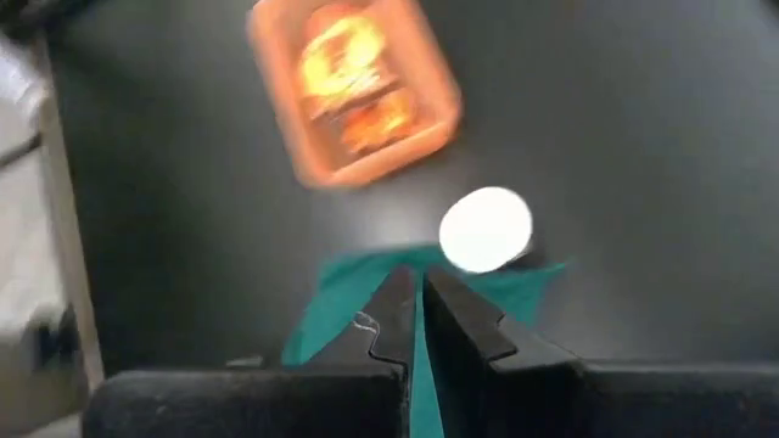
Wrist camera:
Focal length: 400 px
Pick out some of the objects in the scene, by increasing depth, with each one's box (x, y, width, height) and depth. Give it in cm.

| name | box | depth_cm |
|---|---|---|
| white round lid | [439, 187, 93, 87] | 23.3 |
| orange plastic container | [248, 0, 213, 187] | 34.4 |

